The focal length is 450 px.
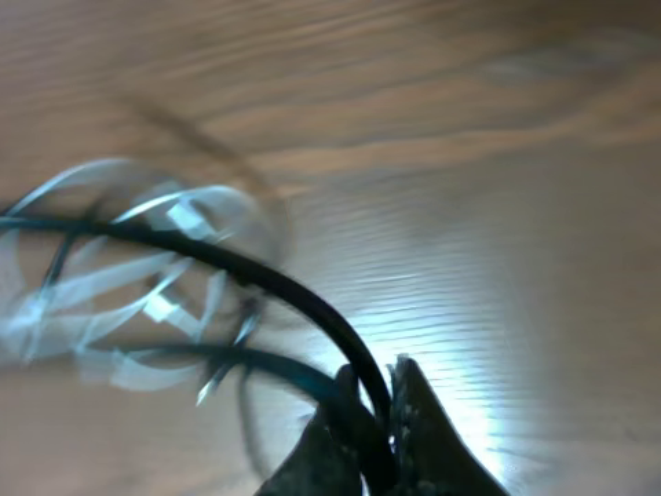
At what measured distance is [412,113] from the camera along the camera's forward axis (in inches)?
9.22

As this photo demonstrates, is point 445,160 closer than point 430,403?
No

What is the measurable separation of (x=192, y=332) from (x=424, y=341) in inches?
5.60

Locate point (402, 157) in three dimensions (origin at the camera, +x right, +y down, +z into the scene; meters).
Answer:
(0.040, -0.049, 0.239)

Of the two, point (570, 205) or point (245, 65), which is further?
point (245, 65)

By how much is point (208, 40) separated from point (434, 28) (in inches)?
4.86

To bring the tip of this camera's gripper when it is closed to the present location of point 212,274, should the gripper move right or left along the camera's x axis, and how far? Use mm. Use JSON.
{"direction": "left", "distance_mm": 77}

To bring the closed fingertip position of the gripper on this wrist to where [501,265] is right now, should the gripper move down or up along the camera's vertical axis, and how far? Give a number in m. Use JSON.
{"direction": "up", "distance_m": 0.025}

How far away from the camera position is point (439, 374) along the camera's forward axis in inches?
10.10

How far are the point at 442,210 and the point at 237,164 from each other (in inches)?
4.69

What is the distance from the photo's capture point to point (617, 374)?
0.23 metres

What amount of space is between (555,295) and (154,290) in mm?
235

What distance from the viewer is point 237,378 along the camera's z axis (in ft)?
0.93

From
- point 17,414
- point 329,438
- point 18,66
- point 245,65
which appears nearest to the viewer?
point 329,438

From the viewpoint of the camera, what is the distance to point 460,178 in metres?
0.23

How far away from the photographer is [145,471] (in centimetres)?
31.3

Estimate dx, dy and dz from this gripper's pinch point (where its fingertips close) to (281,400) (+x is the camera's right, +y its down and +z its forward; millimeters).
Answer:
(-37, 59, 184)

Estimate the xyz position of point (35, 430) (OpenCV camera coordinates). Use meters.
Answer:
(-0.205, 0.127, 0.328)

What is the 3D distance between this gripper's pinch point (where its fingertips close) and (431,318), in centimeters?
16.5

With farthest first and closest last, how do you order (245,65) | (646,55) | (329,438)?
(245,65), (646,55), (329,438)

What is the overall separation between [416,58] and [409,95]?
0.062 ft

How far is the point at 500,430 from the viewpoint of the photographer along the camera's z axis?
0.25 metres

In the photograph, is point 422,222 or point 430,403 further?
point 422,222

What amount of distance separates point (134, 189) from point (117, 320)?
0.277 feet

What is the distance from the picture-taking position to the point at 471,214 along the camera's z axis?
0.776 feet

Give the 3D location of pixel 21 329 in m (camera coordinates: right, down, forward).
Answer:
(-0.204, 0.054, 0.312)

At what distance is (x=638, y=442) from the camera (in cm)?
23.8
